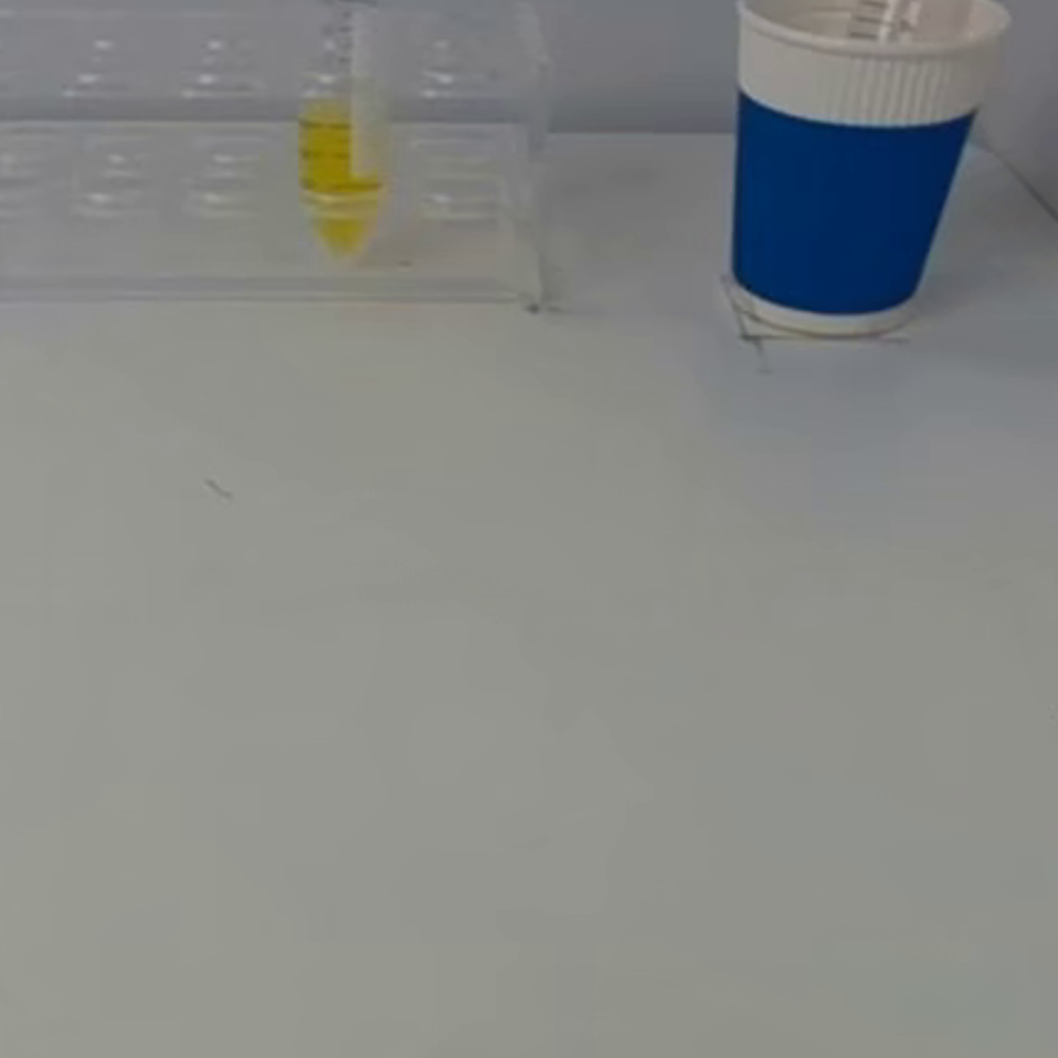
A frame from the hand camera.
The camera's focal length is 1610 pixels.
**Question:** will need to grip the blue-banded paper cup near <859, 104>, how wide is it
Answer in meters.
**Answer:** 0.063 meters

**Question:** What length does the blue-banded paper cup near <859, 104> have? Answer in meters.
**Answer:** 0.089 meters

